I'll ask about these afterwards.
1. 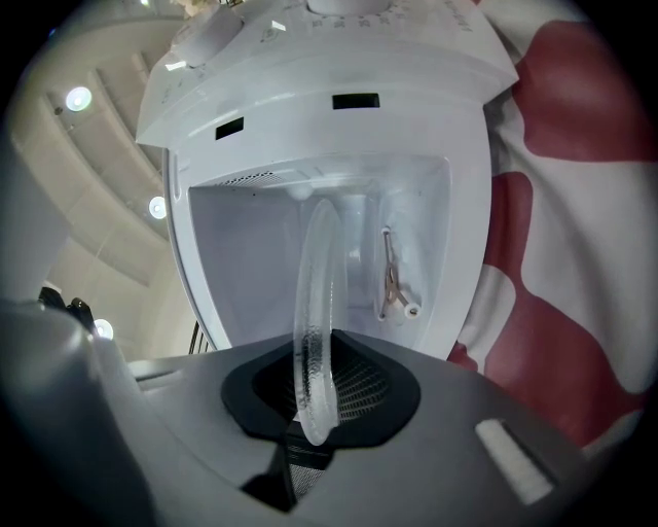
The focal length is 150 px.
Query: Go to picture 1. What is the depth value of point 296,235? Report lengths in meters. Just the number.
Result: 0.325
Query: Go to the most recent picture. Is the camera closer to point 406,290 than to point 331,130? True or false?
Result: false
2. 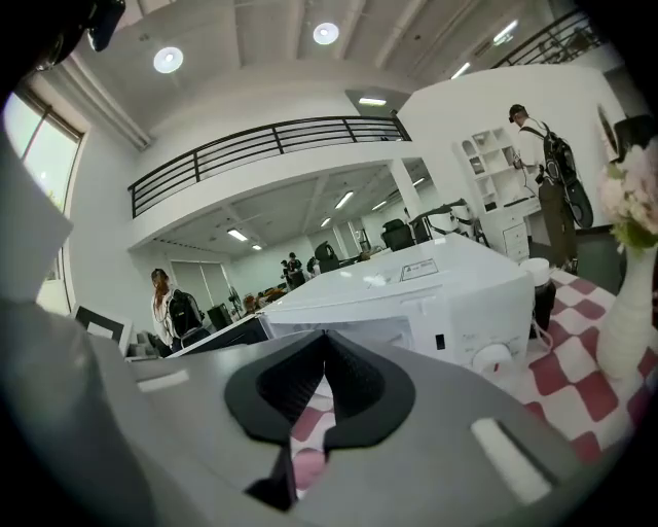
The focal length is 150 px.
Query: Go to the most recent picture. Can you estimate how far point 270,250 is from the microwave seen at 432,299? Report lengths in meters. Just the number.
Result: 4.877
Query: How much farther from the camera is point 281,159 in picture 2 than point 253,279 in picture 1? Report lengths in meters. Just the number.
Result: 1.994
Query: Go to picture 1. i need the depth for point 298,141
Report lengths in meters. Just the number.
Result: 0.069
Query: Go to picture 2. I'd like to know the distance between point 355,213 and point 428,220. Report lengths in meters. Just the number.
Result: 2.514
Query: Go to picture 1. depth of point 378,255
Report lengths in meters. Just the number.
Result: 0.315
